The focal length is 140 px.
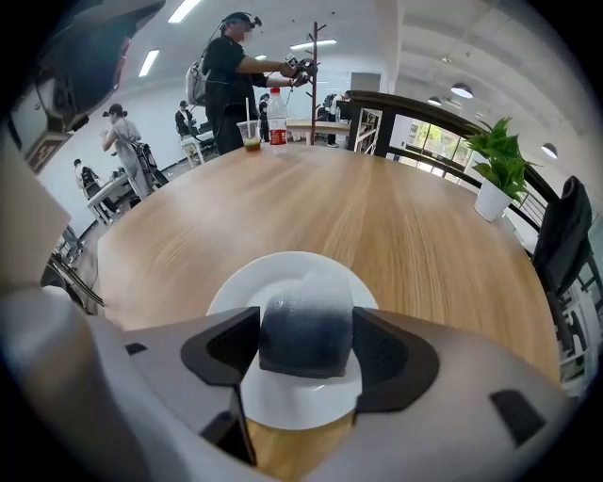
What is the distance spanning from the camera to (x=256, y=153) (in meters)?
0.517

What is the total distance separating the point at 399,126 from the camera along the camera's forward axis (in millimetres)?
4591

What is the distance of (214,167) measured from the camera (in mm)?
446

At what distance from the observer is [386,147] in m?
0.557

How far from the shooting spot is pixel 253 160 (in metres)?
0.453

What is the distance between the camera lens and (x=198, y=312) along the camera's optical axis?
0.418 feet

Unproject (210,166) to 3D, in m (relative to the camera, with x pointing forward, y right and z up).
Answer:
(0.462, -0.372, 0.291)

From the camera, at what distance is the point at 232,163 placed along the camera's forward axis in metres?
0.451

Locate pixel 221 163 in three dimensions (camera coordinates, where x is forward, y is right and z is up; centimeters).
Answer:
(46.9, -32.5, 30.0)

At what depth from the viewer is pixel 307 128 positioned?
4.382ft

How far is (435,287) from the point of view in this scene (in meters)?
0.143
